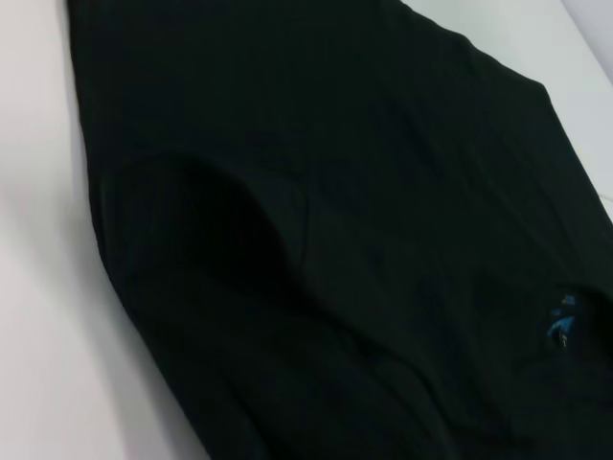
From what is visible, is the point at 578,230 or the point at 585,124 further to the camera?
the point at 585,124

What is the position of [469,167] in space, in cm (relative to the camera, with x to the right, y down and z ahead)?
(12.3, -4.8, 42.6)

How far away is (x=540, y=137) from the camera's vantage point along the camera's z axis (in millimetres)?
549

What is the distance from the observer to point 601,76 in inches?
34.75

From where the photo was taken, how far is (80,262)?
19.7 centimetres

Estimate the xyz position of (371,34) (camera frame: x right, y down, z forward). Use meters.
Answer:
(0.053, -0.149, 0.439)

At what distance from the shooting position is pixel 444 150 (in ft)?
1.37

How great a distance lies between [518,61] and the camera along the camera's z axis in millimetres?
646

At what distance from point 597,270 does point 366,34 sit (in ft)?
0.86

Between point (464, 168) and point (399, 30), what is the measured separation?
0.13 metres

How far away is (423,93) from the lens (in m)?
0.44

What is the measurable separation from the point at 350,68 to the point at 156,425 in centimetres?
28.5

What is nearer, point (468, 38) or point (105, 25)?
point (105, 25)

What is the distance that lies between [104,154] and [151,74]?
0.208ft

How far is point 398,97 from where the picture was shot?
16.41 inches

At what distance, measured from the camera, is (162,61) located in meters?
0.28

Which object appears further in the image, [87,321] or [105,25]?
[105,25]
